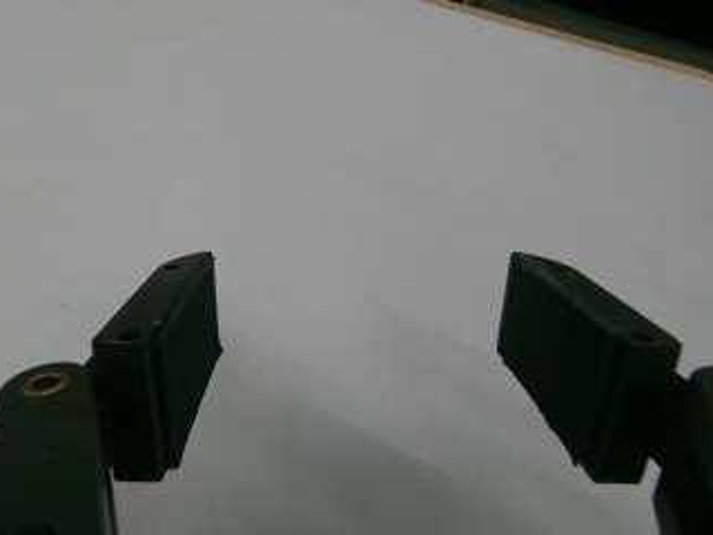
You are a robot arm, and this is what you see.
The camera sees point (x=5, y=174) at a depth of 206 mm.
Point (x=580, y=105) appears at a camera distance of 354 mm.
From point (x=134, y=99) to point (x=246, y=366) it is 182 mm.
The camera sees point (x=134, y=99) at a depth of 263 mm.
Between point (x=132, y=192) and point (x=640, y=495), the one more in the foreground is point (x=640, y=495).
